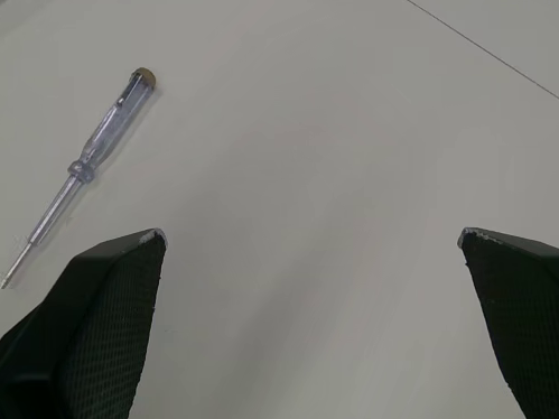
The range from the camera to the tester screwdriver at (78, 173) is 22 cm.
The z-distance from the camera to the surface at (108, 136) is 23 cm.
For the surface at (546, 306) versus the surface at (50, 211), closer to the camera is the surface at (546, 306).
